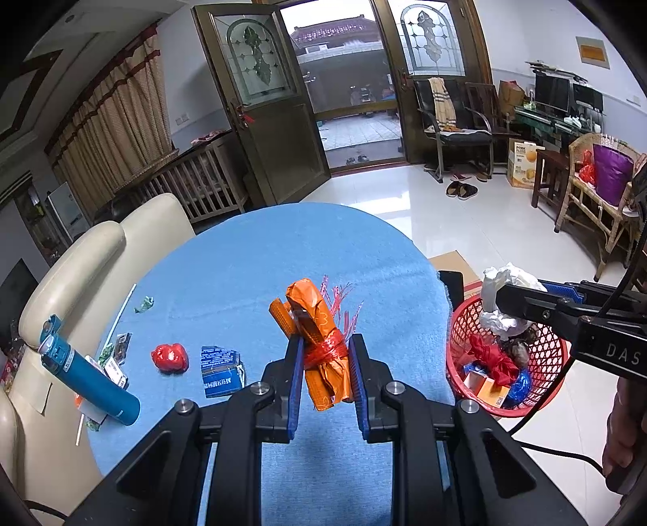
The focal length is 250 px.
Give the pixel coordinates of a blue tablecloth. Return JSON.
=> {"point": [250, 259]}
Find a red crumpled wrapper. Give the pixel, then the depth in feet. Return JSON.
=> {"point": [170, 357], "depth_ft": 1.1}
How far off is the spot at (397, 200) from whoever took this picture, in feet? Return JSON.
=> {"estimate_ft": 6.1}
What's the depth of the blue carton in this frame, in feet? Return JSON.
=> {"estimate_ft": 1.1}
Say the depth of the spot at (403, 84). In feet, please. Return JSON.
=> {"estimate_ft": 5.9}
